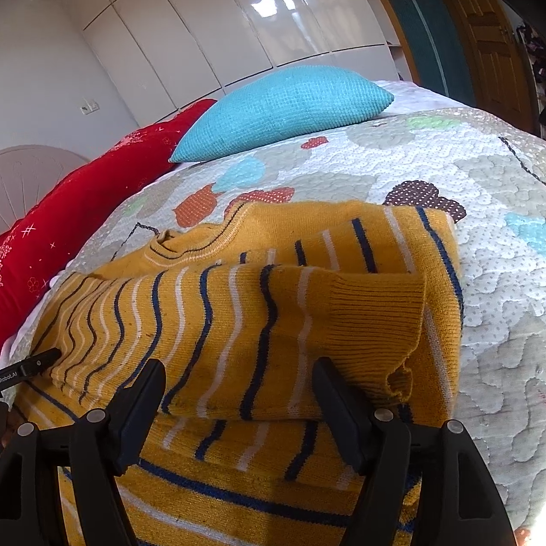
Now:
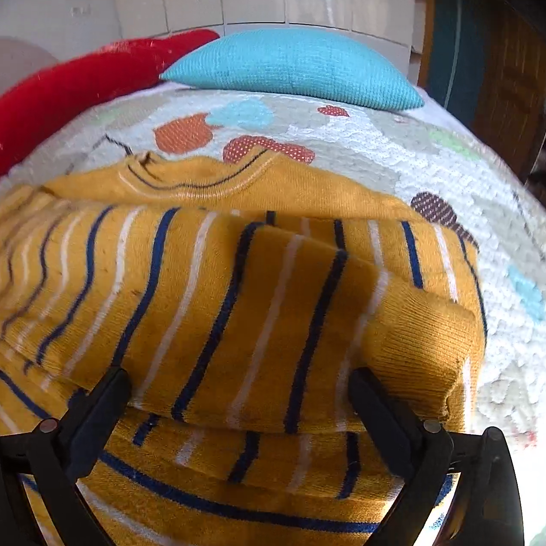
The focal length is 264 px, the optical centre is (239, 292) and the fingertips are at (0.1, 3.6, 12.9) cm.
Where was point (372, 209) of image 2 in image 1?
[329, 220]
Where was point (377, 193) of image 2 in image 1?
[337, 204]
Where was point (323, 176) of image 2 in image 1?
[287, 209]
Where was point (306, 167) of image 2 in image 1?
[274, 206]
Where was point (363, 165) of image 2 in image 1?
[340, 182]
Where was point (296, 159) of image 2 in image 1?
[278, 201]
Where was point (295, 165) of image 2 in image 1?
[265, 208]
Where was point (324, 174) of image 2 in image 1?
[289, 206]
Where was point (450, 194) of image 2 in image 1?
[431, 171]
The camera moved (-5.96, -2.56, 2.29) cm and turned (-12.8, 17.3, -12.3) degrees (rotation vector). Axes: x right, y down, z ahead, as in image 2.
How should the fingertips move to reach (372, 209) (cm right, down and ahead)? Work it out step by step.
Match in image 1: (329, 220)
Lens distortion: too large to triangulate
Estimated depth ≈ 14.3 cm
Right of the camera ≈ 8.3 cm
Down from the camera ≈ -5.2 cm
From the fingertips = (right, down, depth) - fingertips = (8.3, -5.2, 14.3) - (0.1, 3.6, 12.9) = (8.2, -8.8, 1.4) cm
If I closed now, would that point be between the fingertips? no
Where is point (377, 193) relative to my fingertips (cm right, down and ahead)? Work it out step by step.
Match in image 1: (337, 204)
Lens distortion: too large to triangulate
Estimated depth ≈ 15.0 cm
Right of the camera ≈ 9.3 cm
Down from the camera ≈ -6.6 cm
From the fingertips = (right, down, depth) - fingertips = (9.3, -6.6, 15.0) - (0.1, 3.6, 12.9) = (9.2, -10.2, 2.1) cm
If I closed now, would that point be between the fingertips? no
